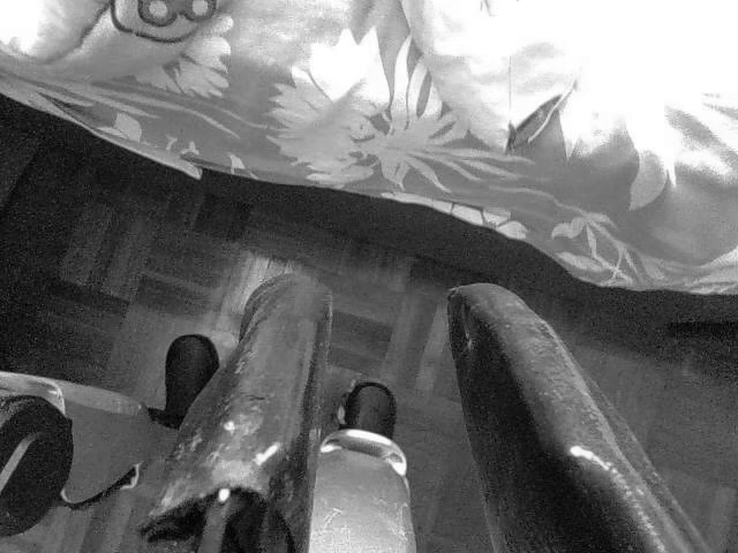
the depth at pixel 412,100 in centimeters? 29.5 centimeters
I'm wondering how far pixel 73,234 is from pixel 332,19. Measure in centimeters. 62.5 centimeters
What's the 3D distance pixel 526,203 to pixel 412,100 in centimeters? 14.2 centimeters
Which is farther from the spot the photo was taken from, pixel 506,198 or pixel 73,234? pixel 73,234
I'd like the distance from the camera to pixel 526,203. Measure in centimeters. 37.8 centimeters
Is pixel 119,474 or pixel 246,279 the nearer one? pixel 119,474
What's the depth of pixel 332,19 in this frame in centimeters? 28.5 centimeters
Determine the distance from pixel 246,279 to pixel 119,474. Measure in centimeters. 31.4 centimeters
